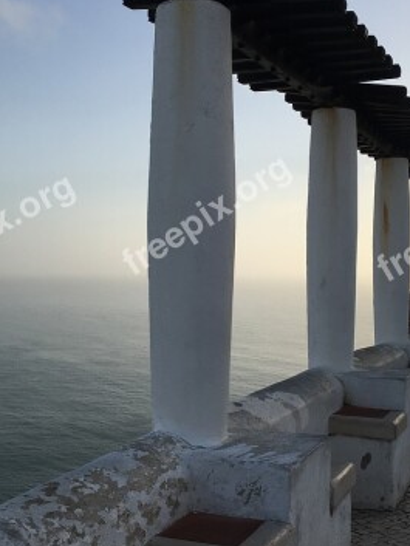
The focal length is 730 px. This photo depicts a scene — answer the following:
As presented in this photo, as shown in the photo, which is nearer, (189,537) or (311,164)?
(189,537)

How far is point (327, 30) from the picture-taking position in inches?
195

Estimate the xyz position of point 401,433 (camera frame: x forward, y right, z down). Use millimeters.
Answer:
(5839, 1598, 1308)

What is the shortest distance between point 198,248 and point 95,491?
4.88 feet

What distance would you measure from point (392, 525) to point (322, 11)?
3690 millimetres

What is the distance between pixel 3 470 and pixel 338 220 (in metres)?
36.3

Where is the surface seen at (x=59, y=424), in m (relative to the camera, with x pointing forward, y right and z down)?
(50.84, -9.98, 10.44)

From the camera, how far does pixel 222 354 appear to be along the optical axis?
414cm

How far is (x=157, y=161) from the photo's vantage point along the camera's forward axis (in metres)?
4.13

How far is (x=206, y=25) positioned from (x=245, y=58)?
3.80 ft

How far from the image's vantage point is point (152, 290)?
417cm

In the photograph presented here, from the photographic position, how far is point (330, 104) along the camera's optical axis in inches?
251

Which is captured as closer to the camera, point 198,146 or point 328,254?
point 198,146

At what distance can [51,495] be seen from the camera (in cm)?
295

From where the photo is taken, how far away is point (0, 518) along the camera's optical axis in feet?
8.88

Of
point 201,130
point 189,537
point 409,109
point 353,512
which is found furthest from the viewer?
point 409,109

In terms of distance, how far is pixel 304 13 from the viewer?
4632 millimetres

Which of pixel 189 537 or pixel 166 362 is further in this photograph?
pixel 166 362

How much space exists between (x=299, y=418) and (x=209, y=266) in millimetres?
1766

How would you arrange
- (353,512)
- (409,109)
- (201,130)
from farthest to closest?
(409,109)
(353,512)
(201,130)

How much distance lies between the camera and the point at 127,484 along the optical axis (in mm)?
3263

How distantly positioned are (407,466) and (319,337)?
4.45 ft

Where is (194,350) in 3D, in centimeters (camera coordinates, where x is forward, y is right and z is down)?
(406, -6, 43)
